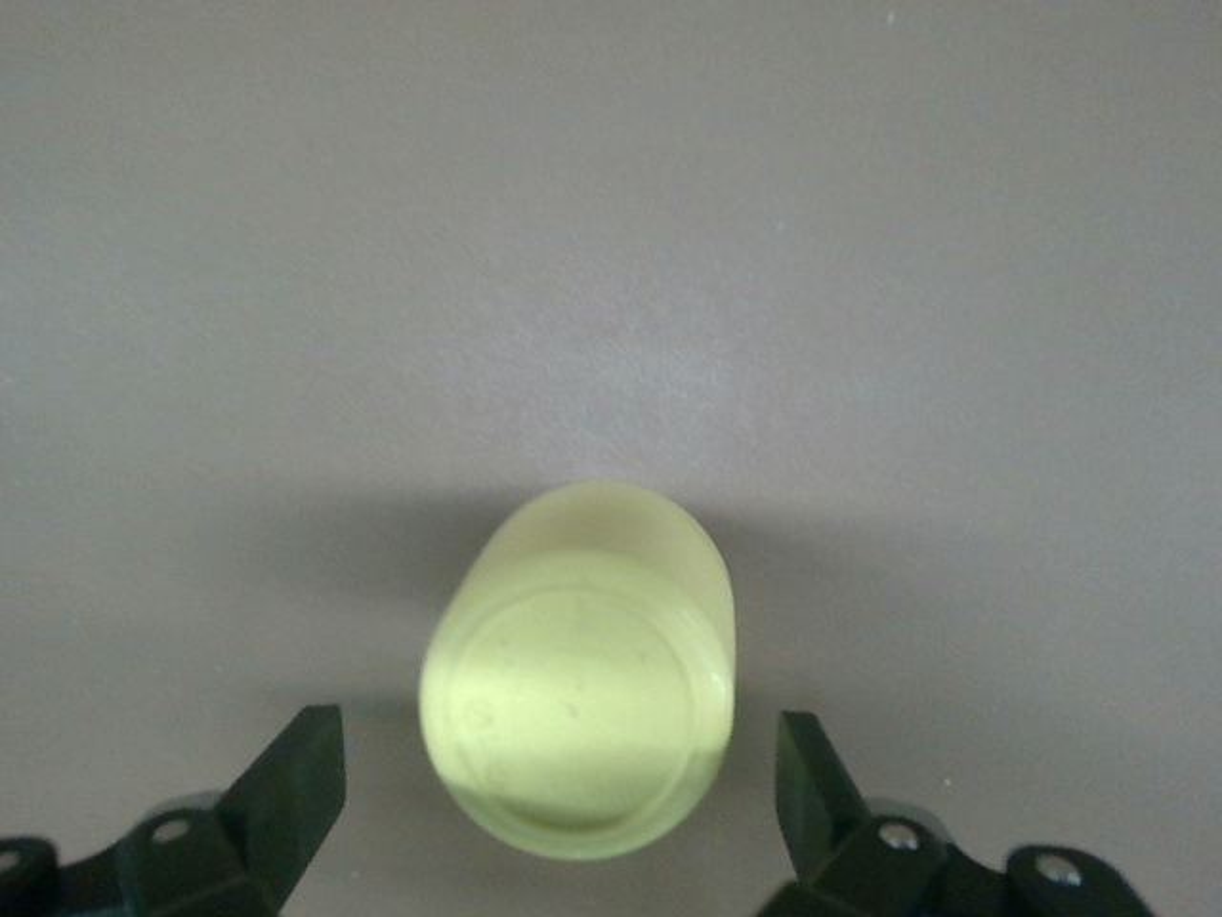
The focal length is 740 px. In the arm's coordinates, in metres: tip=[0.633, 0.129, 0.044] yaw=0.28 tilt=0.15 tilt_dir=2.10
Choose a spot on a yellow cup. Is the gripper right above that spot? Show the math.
Yellow cup: at (579, 677)
Going straight down, the gripper lands at: (567, 730)
Gap right in the image ≈ 0.006 m
Gap up in the image ≈ 0.021 m
Image right, in the arm's axes = (cos(yaw), sin(yaw)) = (cos(0.28), sin(0.28)) = (0.961, 0.276)
Image up, in the arm's axes = (-sin(yaw), cos(yaw)) = (-0.276, 0.961)
Move = gap right * image right + gap up * image up = 0.006 * (0.961, 0.276) + 0.021 * (-0.276, 0.961) = (0.000, 0.022) m
Target = tip + move = (0.633, 0.129) + (0.000, 0.022) = (0.633, 0.151) m
Distance to move = sqrt(0.000^2 + 0.022^2) = 0.022 m
Lined up (within 0.02 m)? 0.022 >= 0.02, so no
